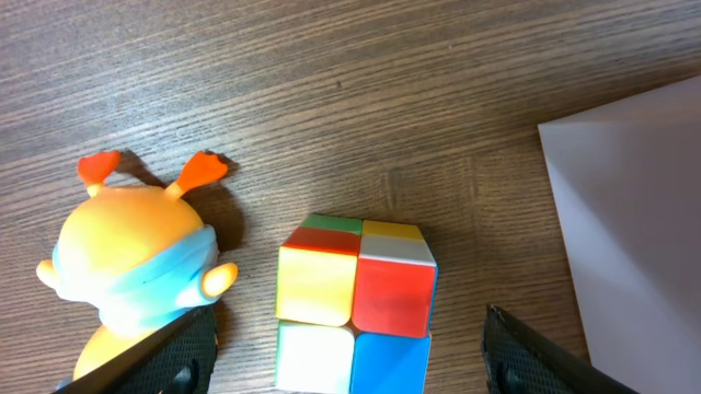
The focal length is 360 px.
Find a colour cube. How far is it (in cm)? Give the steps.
Location: (356, 268)
Opposite edges: (277, 300), (431, 312)
Size in the image = √((431 - 277)² + (312 - 300)²) = 154 px
Actual size ≈ 4.9 cm
Distance from the camera = focal length · actual size / size in the image = 360 · 4.9 / 154 = 11.5 cm
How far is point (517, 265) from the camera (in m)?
0.16
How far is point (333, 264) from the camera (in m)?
0.11
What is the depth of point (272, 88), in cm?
15.1
